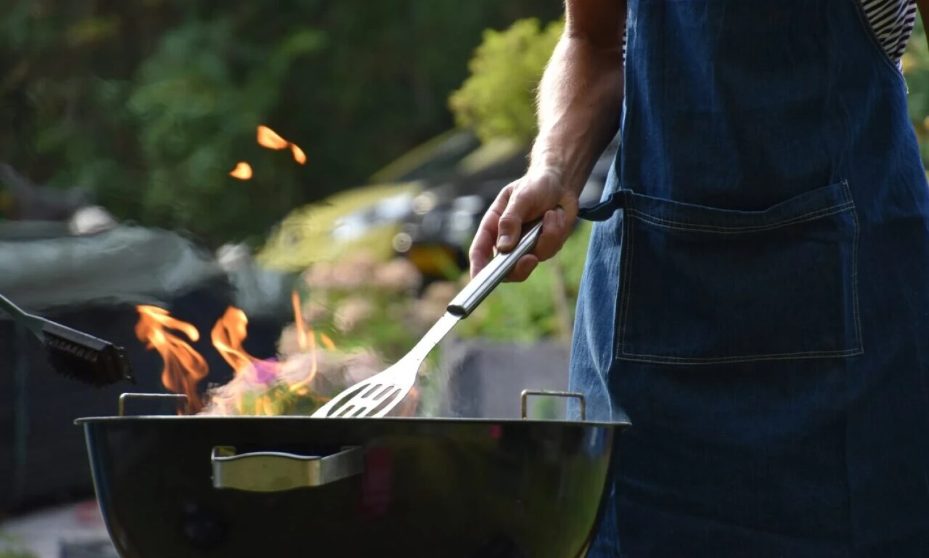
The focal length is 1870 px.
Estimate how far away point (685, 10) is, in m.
2.091
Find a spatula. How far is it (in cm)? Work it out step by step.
Location: (408, 366)
Edges: (313, 416), (540, 232)
Apparent size = sqrt((540 - 313)^2 + (416 - 232)^2) = 292 px
True size: about 30.3 cm
Distance from the camera = focal length * true size / apparent size = 1870 * 30.3 / 292 = 194.0 cm
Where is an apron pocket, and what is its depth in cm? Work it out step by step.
Location: (739, 280)
Edges: (620, 289), (856, 273)
Apparent size = sqrt((856 - 620)^2 + (289 - 273)^2) = 237 px
True size: about 25.5 cm
Distance from the camera = focal length * true size / apparent size = 1870 * 25.5 / 237 = 201.2 cm
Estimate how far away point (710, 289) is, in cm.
203.0
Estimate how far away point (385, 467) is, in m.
1.746
